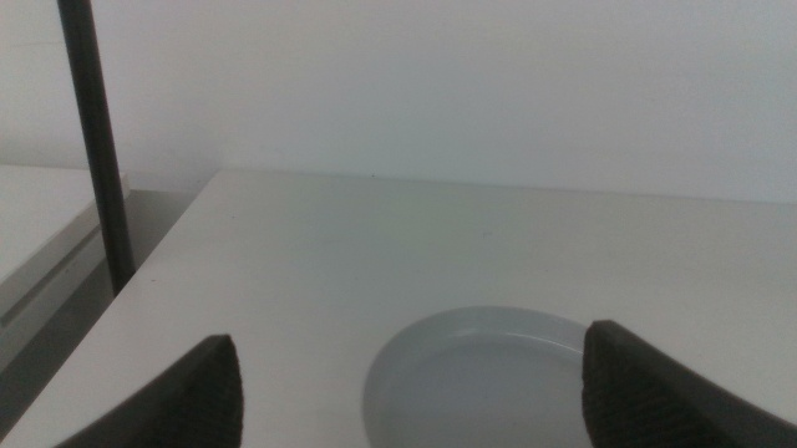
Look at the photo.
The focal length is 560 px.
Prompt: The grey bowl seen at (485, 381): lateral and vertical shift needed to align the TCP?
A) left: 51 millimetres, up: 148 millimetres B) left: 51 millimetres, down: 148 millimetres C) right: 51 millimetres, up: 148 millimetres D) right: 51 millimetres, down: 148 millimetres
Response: D)

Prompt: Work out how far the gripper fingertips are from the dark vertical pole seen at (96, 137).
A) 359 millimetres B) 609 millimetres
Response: A)

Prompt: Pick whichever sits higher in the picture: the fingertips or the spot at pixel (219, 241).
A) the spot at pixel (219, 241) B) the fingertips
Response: A)

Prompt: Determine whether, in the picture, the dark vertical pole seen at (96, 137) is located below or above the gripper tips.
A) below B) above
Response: B)

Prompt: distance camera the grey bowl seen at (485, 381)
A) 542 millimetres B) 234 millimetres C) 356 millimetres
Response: C)

